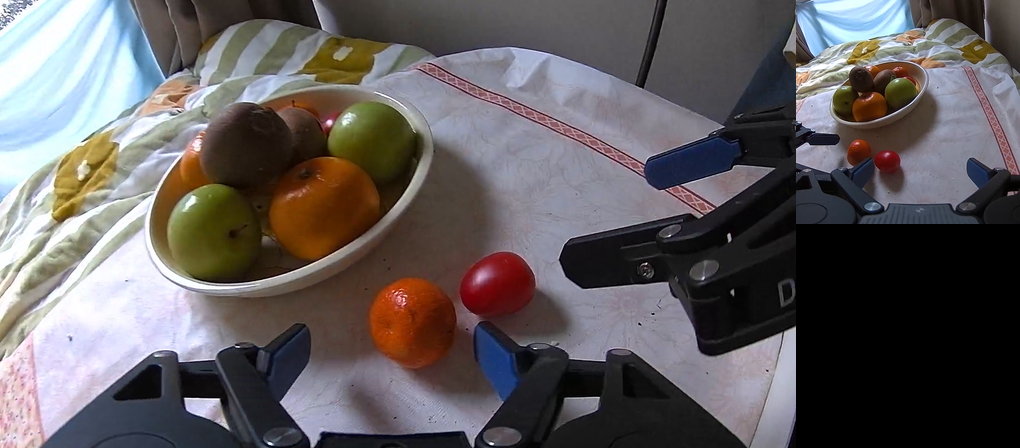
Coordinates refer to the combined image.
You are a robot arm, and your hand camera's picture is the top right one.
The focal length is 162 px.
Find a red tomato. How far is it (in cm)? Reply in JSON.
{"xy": [887, 162], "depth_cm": 19.0}
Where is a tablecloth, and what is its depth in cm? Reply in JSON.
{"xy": [960, 118], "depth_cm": 24.8}
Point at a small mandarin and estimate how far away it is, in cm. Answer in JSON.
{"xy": [859, 151], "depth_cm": 19.8}
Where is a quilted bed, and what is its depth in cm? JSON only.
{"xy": [895, 47], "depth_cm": 81.3}
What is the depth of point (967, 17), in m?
1.093
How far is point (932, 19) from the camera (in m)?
1.040
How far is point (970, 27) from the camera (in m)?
1.157
